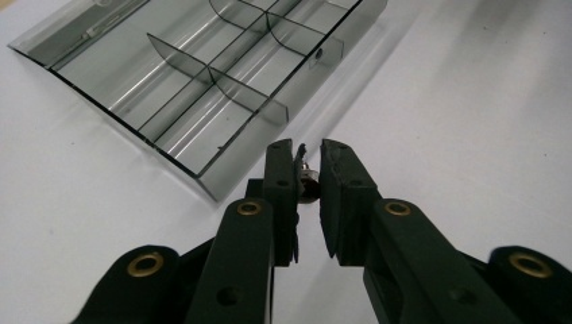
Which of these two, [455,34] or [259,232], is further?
[455,34]

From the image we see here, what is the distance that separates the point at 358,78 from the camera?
0.199 metres

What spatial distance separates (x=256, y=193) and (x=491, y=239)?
0.127 m

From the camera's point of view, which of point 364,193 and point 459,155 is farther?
point 459,155

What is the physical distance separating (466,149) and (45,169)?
25.9cm

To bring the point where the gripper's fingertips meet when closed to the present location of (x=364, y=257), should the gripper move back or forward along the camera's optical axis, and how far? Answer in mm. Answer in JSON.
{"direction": "back", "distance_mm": 29}

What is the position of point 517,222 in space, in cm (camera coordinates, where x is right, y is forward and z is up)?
(11.7, 14.7, -3.0)

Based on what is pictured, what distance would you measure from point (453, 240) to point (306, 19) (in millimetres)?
187

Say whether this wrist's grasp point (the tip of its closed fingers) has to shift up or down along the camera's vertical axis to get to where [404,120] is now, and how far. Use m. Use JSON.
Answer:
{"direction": "up", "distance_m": 0.027}

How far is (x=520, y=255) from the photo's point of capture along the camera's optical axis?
0.060 metres

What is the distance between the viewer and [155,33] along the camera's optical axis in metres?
0.238

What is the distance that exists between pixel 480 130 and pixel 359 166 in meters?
0.128

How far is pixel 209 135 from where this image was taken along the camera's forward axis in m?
0.186

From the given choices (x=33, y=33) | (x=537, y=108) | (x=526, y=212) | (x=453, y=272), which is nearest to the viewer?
(x=453, y=272)

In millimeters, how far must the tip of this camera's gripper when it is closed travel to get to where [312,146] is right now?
67

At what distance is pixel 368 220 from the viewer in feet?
0.262

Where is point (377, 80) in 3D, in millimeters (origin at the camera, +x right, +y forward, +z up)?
(61, 196, 55)

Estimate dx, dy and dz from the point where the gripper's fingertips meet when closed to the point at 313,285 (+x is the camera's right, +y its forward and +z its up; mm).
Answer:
(4, 30, -58)

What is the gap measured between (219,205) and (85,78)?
0.155m

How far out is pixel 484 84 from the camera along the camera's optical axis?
18.8 centimetres

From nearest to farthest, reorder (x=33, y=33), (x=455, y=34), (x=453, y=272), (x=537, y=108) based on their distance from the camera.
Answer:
(x=453, y=272)
(x=537, y=108)
(x=455, y=34)
(x=33, y=33)

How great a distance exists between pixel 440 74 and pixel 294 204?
0.166 metres

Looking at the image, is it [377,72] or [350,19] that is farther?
[377,72]

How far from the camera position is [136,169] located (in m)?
0.180

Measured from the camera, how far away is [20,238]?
16.6 centimetres

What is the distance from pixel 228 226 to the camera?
0.067m

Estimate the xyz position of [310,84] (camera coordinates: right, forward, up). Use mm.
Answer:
(17, 199, 53)
